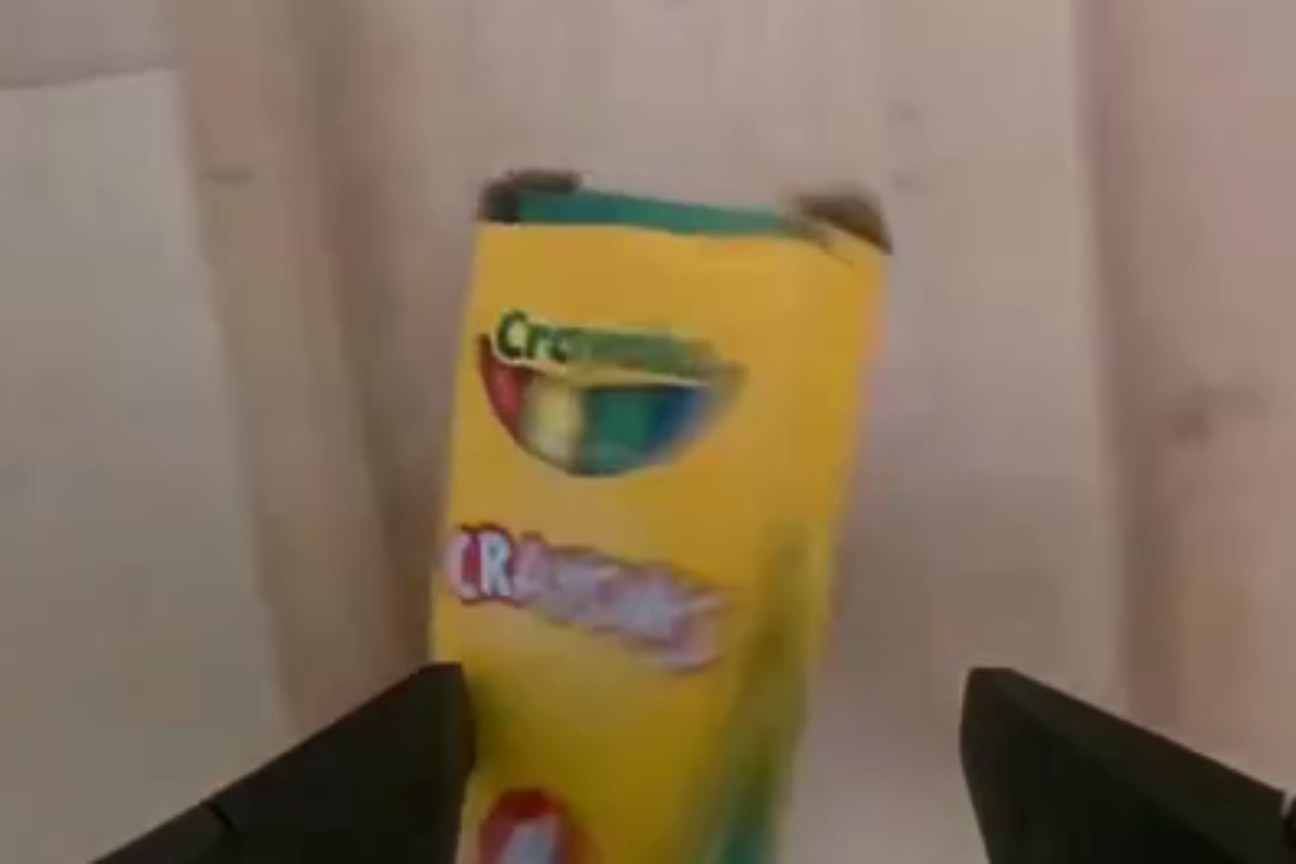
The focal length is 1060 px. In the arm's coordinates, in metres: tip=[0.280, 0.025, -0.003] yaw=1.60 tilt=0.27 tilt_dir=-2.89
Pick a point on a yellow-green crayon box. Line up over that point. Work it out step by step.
Yellow-green crayon box: pixel (620, 564)
Where the gripper would land: (725, 725)
Error right in the picture ≈ -0.009 m
Error up in the picture ≈ 0.017 m
Picture right, in the arm's axes = (cos(yaw), sin(yaw)) = (cos(1.60), sin(1.60)) = (-0.029, 1.000)
Picture up, in the arm's axes = (-sin(yaw), cos(yaw)) = (-1.000, -0.029)
Move = error right × picture right + error up × picture up = -0.009 × (-0.029, 1.000) + 0.017 × (-1.000, -0.029) = (-0.017, -0.009) m
Goal = tip + move = (0.280, 0.025) + (-0.017, -0.009) = (0.263, 0.016) m
Length of the move = √((-0.017)² + (-0.009)²) = 0.019 m
Lined up before the move (within 0.02 m)? 0.019 < 0.02, so yes
